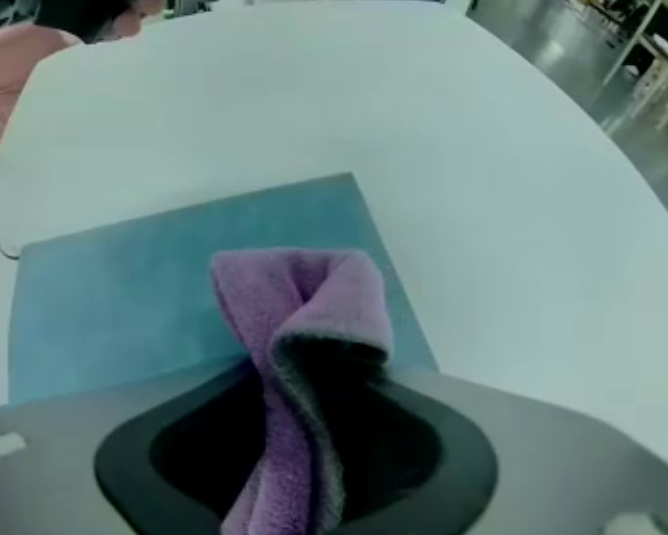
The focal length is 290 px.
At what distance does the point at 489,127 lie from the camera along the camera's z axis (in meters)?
0.225

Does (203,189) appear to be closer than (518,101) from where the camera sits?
Yes

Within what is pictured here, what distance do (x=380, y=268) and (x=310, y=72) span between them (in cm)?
19.1

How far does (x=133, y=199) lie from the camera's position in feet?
0.496

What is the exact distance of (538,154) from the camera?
22.2cm

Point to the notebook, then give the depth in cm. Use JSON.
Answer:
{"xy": [141, 285], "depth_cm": 13.1}

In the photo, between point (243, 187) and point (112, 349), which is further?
point (243, 187)

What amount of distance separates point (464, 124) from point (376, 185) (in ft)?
0.387

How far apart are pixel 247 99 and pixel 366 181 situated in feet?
0.395

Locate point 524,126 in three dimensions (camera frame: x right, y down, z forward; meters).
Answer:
(0.189, -0.127, 0.236)

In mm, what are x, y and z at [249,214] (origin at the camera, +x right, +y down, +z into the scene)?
(-47, -29, 155)

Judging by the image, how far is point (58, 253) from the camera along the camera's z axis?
128mm

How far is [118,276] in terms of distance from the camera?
0.130 meters

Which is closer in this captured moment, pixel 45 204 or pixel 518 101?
pixel 45 204

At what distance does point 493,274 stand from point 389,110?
0.148 m

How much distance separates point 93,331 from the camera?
118 mm

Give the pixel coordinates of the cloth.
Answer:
(301, 380)

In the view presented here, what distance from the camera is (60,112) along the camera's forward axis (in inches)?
6.58

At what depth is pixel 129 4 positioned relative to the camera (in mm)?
78
